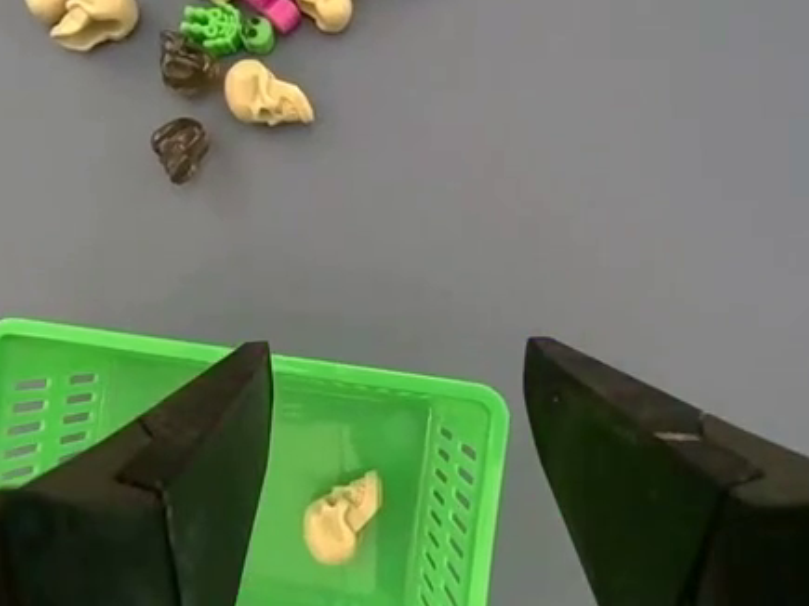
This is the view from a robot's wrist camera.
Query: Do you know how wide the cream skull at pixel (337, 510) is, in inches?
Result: 0.7 inches.
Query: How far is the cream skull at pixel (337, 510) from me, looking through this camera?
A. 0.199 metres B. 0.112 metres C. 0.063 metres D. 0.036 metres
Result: A.
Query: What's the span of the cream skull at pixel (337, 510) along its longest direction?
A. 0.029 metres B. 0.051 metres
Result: A.
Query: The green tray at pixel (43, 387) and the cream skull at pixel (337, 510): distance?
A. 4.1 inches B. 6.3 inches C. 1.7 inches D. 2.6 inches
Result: A.
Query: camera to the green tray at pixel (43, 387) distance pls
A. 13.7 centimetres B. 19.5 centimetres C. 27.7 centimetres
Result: B.
